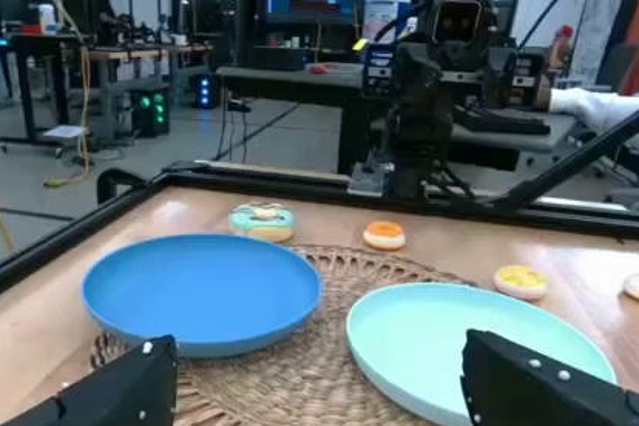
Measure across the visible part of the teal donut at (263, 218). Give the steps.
Real size ≈ 7.8 cm
Opposite edges: (230, 214), (293, 226)
Size in pixels = sqrt((293 - 230)^2 + (226 - 214)^2) = 64 px
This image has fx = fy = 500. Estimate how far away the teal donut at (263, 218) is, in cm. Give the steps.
Distance from the camera = focal length * real size / size in pixels = 500 * 7.8 / 64 = 60.9 cm
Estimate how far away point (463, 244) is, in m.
0.60
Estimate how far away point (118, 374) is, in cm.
8.3
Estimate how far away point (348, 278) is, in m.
0.50
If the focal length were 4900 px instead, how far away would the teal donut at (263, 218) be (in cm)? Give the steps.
Distance from the camera = focal length * real size / size in pixels = 4900 * 7.8 / 64 = 597.2 cm
